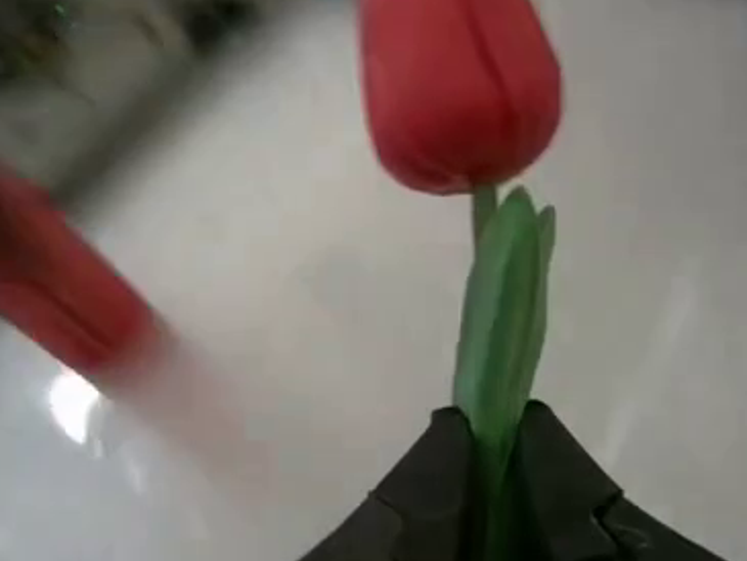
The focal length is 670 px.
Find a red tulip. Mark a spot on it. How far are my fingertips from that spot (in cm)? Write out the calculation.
Where the fingertips would meet: pixel (476, 439), depth ~ 11.0 cm
Red tulip: pixel (461, 68), depth ~ 9.3 cm
Forward = object depth - fingertip depth = 9.3 - 11.0 = -1.7 cm
Right of the fingertips ~ -0.4 cm
Down from the fingertips ~ -5.5 cm
Straight-line distance = sqrt(forward**2 + right**2 + down**2) = sqrt((-1.7)**2 + (-0.4)**2 + (-5.5)**2) = 5.8 cm
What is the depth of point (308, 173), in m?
0.402
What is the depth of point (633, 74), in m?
0.379
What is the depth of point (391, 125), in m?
0.097
